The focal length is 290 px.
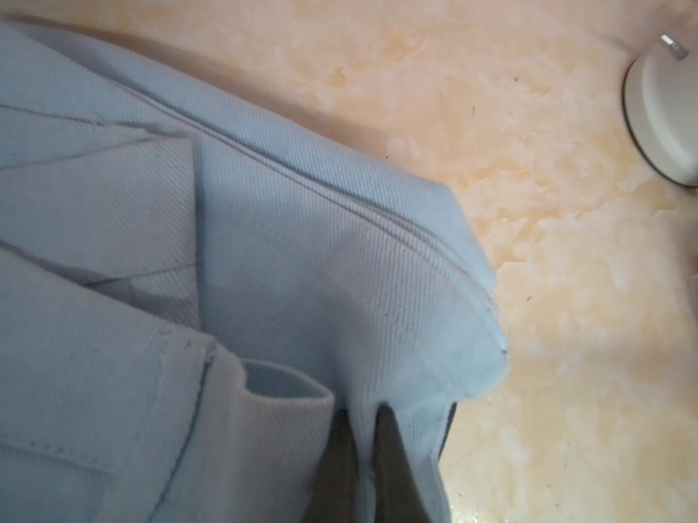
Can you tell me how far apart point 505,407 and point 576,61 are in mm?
255

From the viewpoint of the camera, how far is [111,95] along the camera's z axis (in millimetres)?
138

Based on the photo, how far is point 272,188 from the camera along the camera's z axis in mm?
131

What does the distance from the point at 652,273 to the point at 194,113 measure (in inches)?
12.58

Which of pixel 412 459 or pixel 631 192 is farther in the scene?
pixel 631 192

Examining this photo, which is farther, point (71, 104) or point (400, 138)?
point (400, 138)

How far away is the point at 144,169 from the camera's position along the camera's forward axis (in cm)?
12.5

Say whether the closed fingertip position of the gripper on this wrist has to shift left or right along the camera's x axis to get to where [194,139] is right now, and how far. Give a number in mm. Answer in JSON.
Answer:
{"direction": "left", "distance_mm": 74}

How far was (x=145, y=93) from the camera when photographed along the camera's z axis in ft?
0.48

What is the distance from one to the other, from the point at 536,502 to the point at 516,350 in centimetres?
8.4

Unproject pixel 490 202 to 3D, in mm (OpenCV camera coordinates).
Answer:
(95, -37, 193)

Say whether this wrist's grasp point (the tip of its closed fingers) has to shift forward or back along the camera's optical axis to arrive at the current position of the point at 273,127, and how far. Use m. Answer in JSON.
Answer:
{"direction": "forward", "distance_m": 0.045}

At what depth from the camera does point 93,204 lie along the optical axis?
0.12 metres

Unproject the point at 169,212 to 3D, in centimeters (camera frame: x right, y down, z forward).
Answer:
(-7.3, -1.9, 12.4)

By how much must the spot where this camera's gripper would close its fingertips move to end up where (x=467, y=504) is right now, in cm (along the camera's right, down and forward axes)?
(6.2, 7.9, 6.9)

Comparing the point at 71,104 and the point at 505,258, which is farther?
the point at 505,258

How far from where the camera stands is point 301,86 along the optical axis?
178 millimetres

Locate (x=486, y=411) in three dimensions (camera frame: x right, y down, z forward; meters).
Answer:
(0.083, 0.084, 0.173)

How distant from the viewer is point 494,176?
196mm

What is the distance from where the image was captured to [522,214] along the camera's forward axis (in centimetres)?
19.6

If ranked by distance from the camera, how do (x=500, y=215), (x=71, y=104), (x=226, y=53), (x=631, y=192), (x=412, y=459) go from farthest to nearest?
(x=631, y=192), (x=500, y=215), (x=226, y=53), (x=71, y=104), (x=412, y=459)

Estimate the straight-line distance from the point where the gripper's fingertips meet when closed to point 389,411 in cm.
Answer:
1.2

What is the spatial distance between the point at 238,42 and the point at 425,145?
0.13 metres

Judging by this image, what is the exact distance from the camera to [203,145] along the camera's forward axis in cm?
13.5

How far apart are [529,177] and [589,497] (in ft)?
0.65

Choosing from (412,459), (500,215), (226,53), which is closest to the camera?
(412,459)

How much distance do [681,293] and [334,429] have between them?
0.29 m
